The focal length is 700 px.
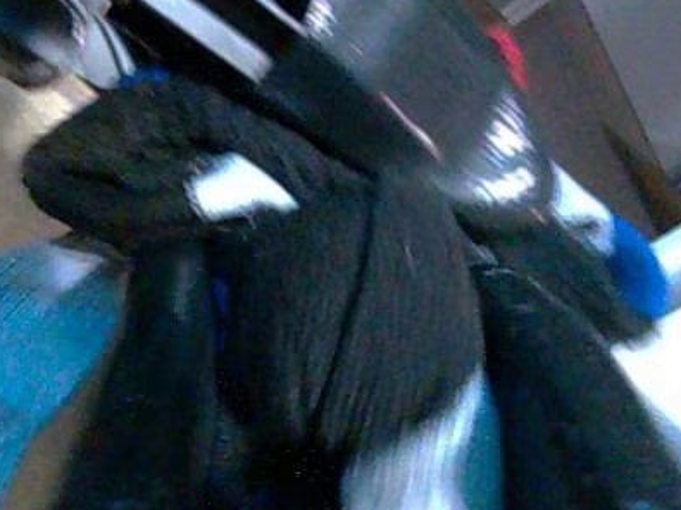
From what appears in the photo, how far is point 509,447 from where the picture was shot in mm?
74

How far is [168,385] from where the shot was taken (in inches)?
2.76

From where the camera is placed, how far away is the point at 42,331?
90mm

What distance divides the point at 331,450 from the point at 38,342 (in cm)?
4.3

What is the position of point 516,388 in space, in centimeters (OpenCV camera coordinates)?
(1.8, 1.4, 7.5)

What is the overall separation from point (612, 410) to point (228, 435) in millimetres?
39

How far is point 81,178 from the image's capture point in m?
0.09

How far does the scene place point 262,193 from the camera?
0.275 ft

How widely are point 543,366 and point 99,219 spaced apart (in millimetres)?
56

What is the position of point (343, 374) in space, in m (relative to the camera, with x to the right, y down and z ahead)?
(0.000, 0.012, 0.073)

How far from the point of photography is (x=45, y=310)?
0.301 ft

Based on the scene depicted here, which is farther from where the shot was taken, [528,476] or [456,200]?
[456,200]

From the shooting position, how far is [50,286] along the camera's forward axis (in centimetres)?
9.5

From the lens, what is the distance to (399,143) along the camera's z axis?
0.291 ft

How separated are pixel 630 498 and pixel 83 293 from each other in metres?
0.07

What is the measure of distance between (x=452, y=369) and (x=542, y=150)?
0.05 meters

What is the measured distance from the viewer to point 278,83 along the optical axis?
0.09m

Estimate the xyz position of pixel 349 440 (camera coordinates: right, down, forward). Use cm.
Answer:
(0.1, 1.9, 7.2)

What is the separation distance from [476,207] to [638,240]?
1.58 inches
